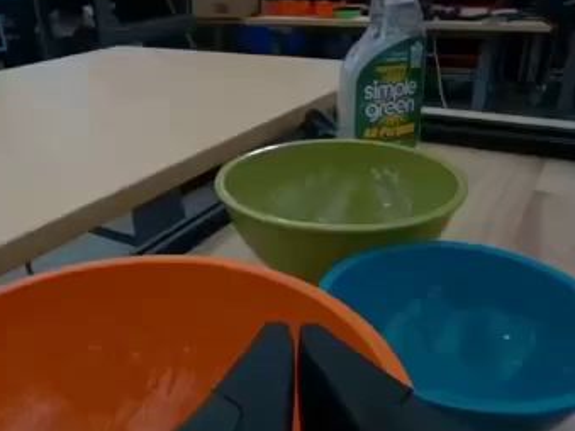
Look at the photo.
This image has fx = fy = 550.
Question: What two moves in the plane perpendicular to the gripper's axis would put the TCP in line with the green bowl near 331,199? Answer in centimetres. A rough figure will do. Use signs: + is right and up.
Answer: (6, -6)

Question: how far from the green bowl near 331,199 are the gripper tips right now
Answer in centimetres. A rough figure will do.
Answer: 39

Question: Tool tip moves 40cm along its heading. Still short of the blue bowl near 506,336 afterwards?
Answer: no

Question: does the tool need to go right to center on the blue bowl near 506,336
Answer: yes

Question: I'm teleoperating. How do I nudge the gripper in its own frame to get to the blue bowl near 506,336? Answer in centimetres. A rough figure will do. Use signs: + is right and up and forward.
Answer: (14, -11, 20)

